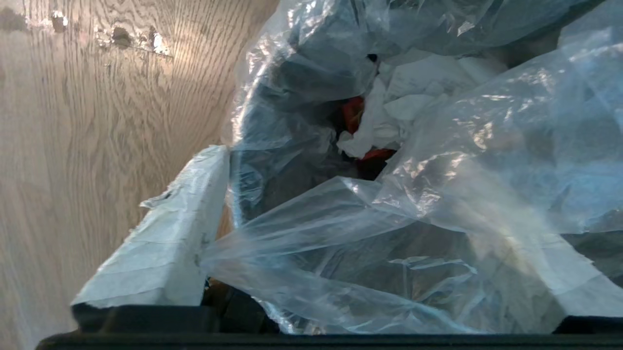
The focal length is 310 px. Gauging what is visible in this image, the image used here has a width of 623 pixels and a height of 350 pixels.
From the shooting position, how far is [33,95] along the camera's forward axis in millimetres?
540

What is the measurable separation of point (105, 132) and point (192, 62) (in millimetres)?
216

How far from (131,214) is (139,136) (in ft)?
0.519

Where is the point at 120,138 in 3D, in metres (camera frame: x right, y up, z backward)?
(-0.317, 0.063, -0.523)

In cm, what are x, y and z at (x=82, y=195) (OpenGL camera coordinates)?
(-43.2, -3.7, -59.2)

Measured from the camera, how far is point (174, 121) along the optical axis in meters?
0.484

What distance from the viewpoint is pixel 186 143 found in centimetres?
49.2

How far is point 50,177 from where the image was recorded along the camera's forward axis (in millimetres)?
598

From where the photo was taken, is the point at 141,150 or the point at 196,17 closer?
the point at 196,17

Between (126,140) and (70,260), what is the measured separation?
35.2cm

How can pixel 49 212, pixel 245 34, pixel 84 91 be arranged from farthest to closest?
1. pixel 49 212
2. pixel 84 91
3. pixel 245 34

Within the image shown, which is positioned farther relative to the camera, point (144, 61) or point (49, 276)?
point (49, 276)

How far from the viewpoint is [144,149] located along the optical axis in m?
0.518

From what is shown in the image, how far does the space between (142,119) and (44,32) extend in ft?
0.660

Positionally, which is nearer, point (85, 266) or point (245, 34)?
point (245, 34)

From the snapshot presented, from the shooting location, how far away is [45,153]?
22.83 inches

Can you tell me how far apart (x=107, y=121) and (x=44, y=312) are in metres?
0.582

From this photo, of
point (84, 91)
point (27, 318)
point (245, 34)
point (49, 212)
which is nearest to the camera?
point (245, 34)

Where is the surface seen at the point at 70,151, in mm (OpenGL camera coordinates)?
(-433, 44, -562)

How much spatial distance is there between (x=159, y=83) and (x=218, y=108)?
10.0 centimetres

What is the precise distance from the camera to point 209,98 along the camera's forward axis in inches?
17.96

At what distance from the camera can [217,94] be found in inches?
17.76

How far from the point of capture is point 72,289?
702 mm
